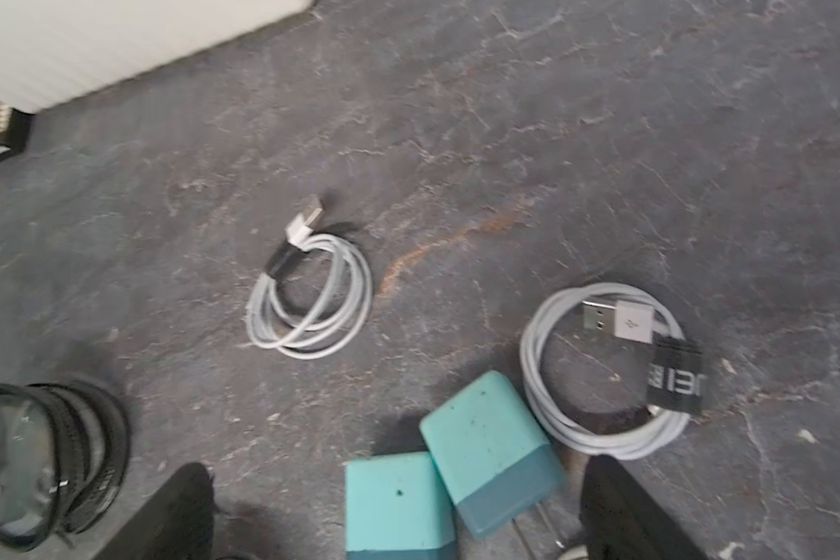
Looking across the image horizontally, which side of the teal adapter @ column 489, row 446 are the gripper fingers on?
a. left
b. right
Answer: a. left
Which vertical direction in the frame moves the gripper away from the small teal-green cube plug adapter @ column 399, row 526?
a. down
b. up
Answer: b. up
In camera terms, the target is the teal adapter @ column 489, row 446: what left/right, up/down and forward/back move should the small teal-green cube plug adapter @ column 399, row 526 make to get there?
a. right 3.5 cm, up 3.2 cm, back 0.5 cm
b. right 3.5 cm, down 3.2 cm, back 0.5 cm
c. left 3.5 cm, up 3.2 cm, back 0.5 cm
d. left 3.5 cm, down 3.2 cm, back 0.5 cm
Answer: a. right 3.5 cm, up 3.2 cm, back 0.5 cm
